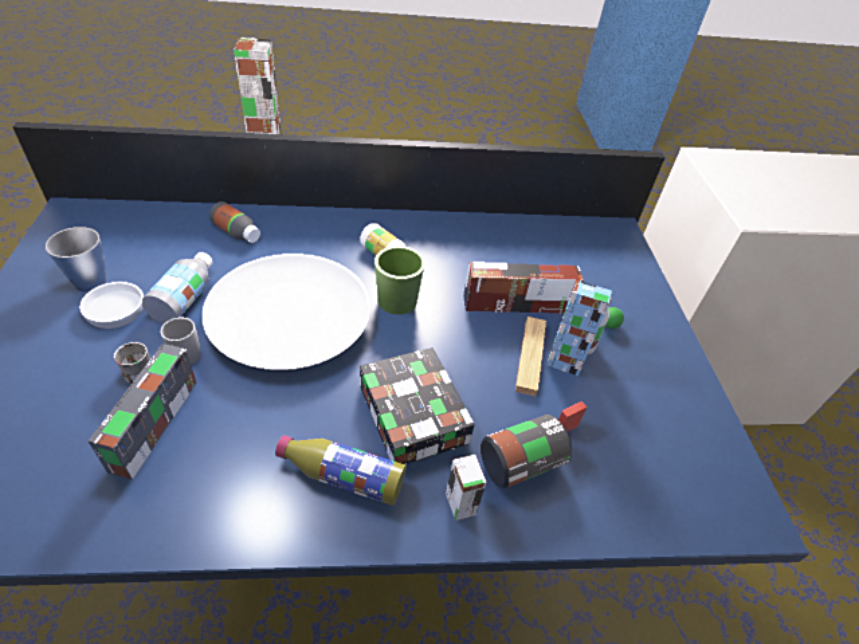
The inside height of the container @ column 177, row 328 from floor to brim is 6 centimeters.
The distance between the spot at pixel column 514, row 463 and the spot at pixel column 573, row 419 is 15 centimeters.
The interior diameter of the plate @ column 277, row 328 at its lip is 27 centimeters.
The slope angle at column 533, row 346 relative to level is 0°.
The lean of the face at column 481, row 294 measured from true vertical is 0°.
